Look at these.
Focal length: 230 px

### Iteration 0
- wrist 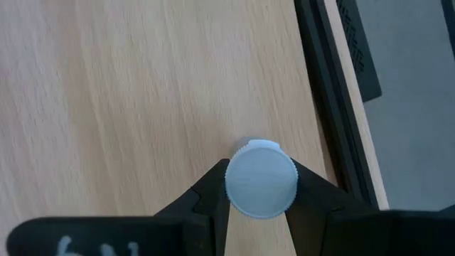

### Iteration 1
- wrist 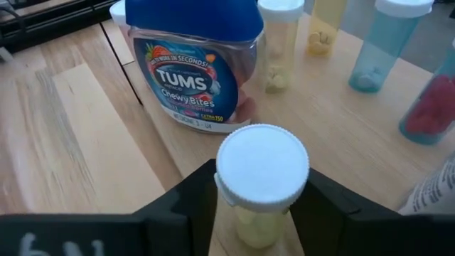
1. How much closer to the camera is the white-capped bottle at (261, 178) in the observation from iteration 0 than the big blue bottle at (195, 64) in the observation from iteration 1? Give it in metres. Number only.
0.024
